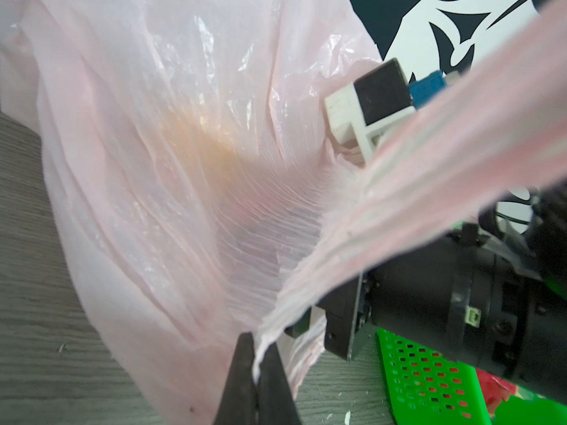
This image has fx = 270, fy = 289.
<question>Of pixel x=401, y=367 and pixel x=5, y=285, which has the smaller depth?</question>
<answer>pixel x=5, y=285</answer>
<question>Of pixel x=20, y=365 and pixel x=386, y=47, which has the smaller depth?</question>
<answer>pixel x=20, y=365</answer>
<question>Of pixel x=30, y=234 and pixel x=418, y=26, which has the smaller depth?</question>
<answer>pixel x=30, y=234</answer>
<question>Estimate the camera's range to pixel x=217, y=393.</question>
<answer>5.3 in</answer>
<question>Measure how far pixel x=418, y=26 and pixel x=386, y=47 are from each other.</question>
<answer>2.7 in</answer>
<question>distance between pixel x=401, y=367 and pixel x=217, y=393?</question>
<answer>9.1 in</answer>
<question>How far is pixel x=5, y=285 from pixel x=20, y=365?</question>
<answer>1.6 in</answer>
